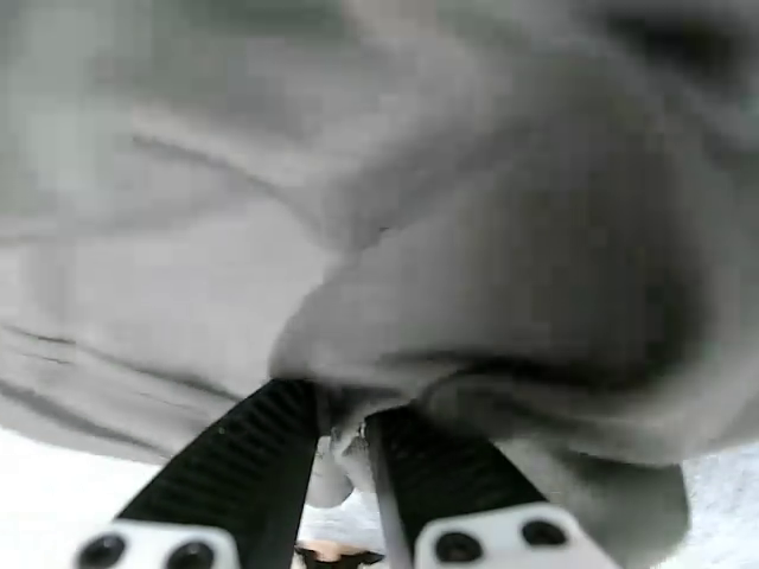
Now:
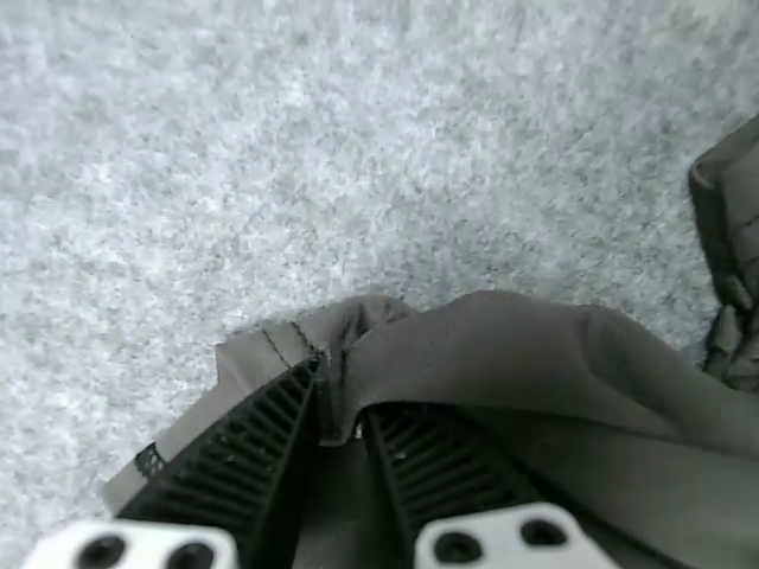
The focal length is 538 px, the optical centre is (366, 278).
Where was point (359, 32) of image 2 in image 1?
out of view
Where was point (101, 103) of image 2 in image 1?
out of view
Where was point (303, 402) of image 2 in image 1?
on the gripper
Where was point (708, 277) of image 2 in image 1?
out of view
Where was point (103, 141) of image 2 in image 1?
out of view
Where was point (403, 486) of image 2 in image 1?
on the gripper
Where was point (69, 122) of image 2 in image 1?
out of view
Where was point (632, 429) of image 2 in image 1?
out of view
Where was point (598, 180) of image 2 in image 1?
out of view
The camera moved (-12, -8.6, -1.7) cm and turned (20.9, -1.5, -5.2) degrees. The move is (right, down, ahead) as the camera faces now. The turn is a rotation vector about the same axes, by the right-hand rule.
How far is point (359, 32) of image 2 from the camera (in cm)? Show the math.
In image 1: out of view, so can't triangulate
Depth by eye ≈ 11.5 cm
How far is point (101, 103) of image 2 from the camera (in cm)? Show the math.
In image 1: out of view, so can't triangulate
Depth by eye ≈ 12.1 cm
